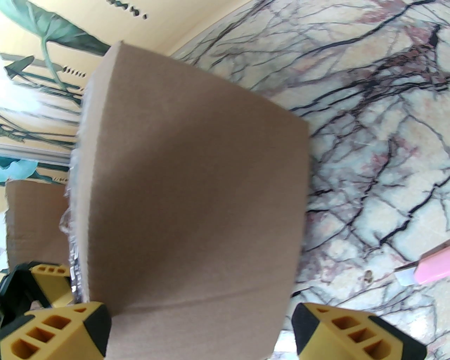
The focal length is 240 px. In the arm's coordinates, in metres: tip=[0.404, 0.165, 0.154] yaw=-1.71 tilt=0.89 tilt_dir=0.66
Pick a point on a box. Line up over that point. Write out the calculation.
Box: pixel (197, 196)
Going straight down, the gripper lands at: (291, 256)
Gap right in the picture ≈ -0.019 m
Gap up in the picture ≈ 0.045 m
Picture right, in the arm's axes = (cos(yaw), sin(yaw)) = (cos(-1.71), sin(-1.71)) = (-0.139, -0.990)
Picture up, in the arm's axes = (-sin(yaw), cos(yaw)) = (0.990, -0.139)
Move = gap right × picture right + gap up × picture up = -0.019 × (-0.139, -0.990) + 0.045 × (0.990, -0.139) = (0.047, 0.013) m
New position = tip + move = (0.404, 0.165) + (0.047, 0.013) = (0.451, 0.178) m
Distance to move = √(0.047² + 0.013²) = 0.049 m
Lined up before moving (within 0.02 m)? 0.049 ≥ 0.02, so no
